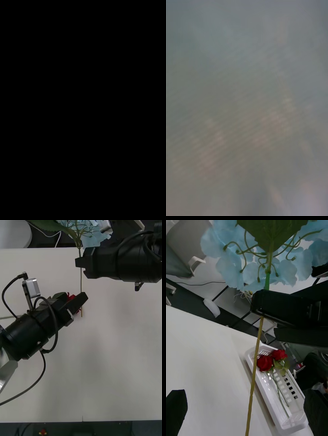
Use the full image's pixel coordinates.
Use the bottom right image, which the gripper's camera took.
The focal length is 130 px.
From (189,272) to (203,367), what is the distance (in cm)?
130.0

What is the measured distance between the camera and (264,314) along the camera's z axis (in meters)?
0.122

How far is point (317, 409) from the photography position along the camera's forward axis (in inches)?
3.28

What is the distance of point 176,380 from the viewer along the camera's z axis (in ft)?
1.061

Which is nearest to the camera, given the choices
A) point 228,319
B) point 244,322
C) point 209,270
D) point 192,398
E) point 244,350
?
point 192,398

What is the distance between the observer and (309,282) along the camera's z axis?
3047 mm

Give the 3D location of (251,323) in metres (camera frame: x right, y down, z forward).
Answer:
(0.141, -0.133, 3.787)

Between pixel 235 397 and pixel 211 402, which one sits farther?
pixel 235 397

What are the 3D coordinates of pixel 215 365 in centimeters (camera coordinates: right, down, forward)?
(-10.9, 13.3, 47.2)

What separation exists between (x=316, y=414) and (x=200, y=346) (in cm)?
44.0

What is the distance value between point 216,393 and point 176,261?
4.613 feet

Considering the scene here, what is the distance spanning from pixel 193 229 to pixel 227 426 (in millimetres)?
1719

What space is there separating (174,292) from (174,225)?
0.780m

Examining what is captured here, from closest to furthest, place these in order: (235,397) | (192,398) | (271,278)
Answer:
(271,278) < (192,398) < (235,397)

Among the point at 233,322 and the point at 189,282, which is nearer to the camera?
the point at 189,282

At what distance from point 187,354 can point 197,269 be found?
181.0 centimetres

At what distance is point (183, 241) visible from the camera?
1.390 meters

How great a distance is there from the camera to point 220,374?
461 millimetres

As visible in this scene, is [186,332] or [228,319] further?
[228,319]

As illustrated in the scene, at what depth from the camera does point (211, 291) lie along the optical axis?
2.304m

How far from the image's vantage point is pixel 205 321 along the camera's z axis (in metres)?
0.602

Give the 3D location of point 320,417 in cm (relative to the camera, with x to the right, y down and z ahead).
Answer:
(4.5, 5.5, 8.0)

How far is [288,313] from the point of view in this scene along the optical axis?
13.0cm
